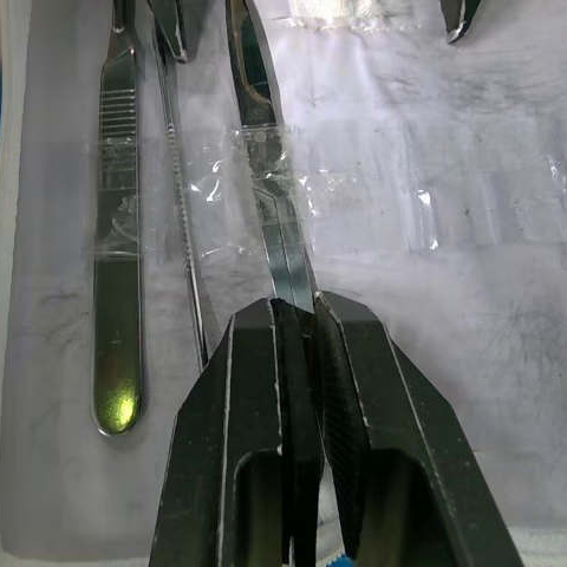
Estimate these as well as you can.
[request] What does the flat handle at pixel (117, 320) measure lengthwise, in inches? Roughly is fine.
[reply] 4 in end to end.
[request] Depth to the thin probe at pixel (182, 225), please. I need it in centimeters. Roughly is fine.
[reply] About 11 cm.
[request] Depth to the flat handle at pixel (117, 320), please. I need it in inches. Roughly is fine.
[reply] The depth is 4 in.
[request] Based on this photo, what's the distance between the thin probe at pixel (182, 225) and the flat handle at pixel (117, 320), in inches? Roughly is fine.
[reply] Just about 1 in.
